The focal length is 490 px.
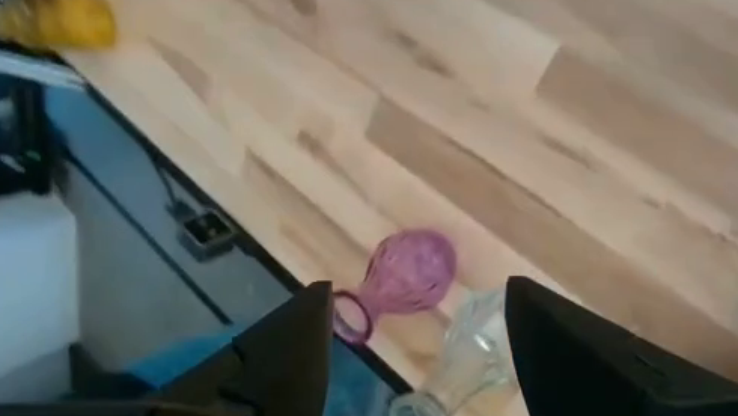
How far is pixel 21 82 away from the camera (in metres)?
0.733

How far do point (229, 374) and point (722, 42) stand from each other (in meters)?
0.286

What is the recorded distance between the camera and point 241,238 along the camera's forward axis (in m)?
0.534

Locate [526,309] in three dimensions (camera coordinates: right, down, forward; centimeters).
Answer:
(3.0, 1.9, 9.1)

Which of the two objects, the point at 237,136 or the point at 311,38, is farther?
the point at 237,136

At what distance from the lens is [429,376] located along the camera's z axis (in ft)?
1.430

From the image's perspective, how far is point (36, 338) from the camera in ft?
10.150

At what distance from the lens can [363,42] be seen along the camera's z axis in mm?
370

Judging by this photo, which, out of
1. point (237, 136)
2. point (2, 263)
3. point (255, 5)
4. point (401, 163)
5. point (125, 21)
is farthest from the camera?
point (2, 263)

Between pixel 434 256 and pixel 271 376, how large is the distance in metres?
0.289

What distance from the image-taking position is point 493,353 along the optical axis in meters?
0.360

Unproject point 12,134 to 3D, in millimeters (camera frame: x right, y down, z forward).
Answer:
(-572, -117, 787)

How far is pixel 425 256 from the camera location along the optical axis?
0.346m

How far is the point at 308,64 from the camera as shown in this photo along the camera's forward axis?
0.409 m

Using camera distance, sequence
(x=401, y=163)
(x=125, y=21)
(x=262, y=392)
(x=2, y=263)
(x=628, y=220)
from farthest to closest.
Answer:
(x=2, y=263) > (x=125, y=21) > (x=401, y=163) > (x=628, y=220) > (x=262, y=392)

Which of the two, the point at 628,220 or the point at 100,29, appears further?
the point at 100,29

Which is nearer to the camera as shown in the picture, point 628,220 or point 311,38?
point 628,220

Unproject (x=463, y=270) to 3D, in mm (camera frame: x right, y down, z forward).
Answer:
(73, 49, 380)

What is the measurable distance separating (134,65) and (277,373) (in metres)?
0.587

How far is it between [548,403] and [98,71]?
0.677 metres

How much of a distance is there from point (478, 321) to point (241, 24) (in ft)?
1.070

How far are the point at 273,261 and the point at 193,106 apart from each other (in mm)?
185

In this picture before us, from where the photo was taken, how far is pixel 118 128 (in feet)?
2.070
